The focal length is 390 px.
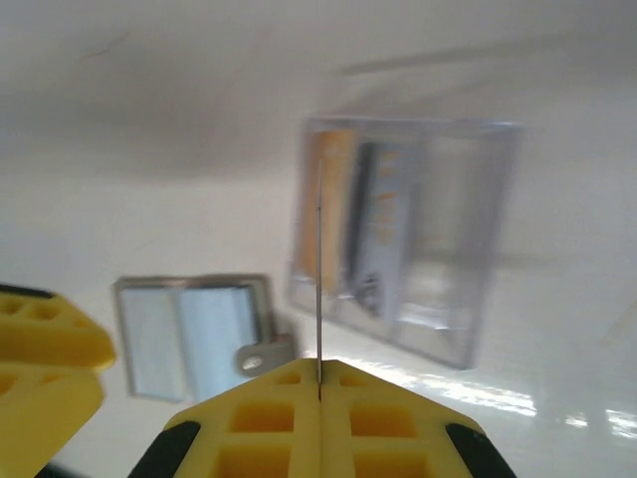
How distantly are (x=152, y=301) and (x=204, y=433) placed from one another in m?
0.288

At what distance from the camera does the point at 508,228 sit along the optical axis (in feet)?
0.674

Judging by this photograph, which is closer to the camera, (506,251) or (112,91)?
(506,251)

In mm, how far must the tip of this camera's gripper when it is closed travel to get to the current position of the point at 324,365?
10

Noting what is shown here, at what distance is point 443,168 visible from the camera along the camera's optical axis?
21.6cm

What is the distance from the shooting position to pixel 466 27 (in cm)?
20.2

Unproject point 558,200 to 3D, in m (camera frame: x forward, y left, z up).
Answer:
(0.194, -0.121, 0.019)

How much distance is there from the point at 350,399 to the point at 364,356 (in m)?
0.188

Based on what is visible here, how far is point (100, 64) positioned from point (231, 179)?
0.164m

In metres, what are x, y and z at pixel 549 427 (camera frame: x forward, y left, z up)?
(0.209, -0.126, -0.102)

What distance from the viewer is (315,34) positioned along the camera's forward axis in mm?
238

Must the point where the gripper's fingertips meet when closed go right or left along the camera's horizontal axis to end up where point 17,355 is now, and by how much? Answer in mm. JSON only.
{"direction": "left", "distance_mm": 114}

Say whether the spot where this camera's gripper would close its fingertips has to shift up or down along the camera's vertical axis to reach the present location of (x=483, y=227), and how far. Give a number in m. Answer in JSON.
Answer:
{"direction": "up", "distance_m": 0.040}

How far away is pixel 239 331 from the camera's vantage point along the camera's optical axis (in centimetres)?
28.1

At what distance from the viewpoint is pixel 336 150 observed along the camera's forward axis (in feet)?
0.679

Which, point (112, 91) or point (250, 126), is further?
point (112, 91)

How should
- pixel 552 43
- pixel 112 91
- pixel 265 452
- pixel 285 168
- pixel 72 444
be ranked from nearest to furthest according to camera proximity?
pixel 265 452 → pixel 552 43 → pixel 285 168 → pixel 112 91 → pixel 72 444

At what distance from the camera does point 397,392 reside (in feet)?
0.242

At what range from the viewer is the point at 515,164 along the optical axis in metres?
0.200

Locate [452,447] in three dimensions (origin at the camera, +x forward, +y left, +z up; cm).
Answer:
(5.7, -2.0, -3.1)

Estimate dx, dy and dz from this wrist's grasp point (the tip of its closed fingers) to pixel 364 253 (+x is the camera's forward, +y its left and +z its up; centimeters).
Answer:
(10.4, -2.3, 2.6)

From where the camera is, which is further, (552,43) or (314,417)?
(552,43)

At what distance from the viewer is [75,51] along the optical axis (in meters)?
0.334

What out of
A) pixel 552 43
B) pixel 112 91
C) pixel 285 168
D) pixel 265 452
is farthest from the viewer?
pixel 112 91

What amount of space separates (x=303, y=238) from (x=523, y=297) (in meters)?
0.134

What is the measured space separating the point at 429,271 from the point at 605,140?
106 mm

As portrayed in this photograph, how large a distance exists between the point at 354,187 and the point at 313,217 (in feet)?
0.197
